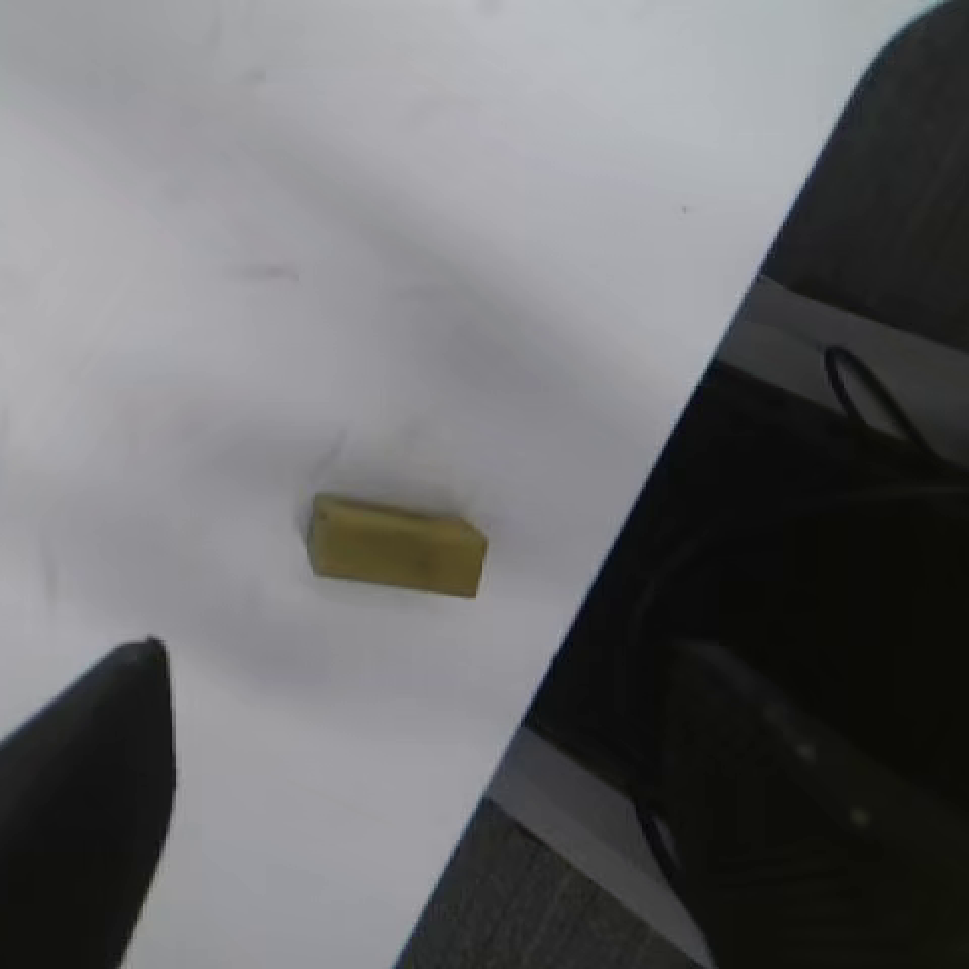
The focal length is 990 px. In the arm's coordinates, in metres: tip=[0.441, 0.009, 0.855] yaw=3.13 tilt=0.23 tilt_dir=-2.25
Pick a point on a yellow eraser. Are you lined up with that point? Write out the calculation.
Yellow eraser: pixel (396, 546)
Where the gripper would land: (358, 548)
Gap right in the picture ≈ 0.007 m
Gap up in the picture ≈ 0.000 m
Picture right, in the arm's axes = (cos(yaw), sin(yaw)) = (cos(3.13), sin(3.13)) = (-1.000, 0.012)
Picture up, in the arm's axes = (-sin(yaw), cos(yaw)) = (-0.012, -1.000)
Move = gap right × picture right + gap up × picture up = 0.007 × (-1.000, 0.012) + 0.000 × (-0.012, -1.000) = (-0.007, 0.000) m
Target = tip + move = (0.441, 0.009) + (-0.007, 0.000) = (0.434, 0.009) m
Length of the move = √((-0.007)² + 0.000²) = 0.007 m
Lined up (within 0.02 m)? 0.007 < 0.02, so yes
